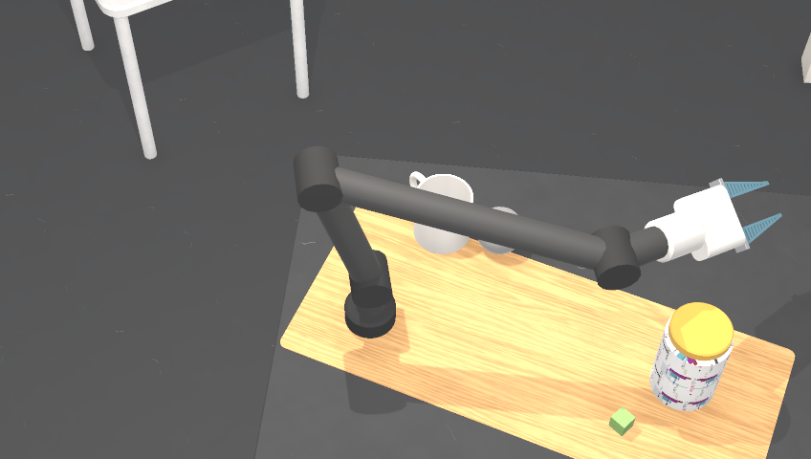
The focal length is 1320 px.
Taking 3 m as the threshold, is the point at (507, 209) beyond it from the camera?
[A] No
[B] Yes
[A]
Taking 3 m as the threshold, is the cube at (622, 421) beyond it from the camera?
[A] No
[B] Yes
[A]
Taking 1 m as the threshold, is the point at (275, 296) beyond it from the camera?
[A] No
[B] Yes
[B]
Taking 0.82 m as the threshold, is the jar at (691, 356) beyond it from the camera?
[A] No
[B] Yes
[B]
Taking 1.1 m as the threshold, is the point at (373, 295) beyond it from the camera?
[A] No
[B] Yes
[B]
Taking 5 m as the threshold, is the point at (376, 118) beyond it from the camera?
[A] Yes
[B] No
[B]
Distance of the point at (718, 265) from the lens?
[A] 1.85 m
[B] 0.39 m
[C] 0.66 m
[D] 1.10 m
[A]
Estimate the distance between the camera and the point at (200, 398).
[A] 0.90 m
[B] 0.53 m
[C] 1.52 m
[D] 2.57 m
[D]
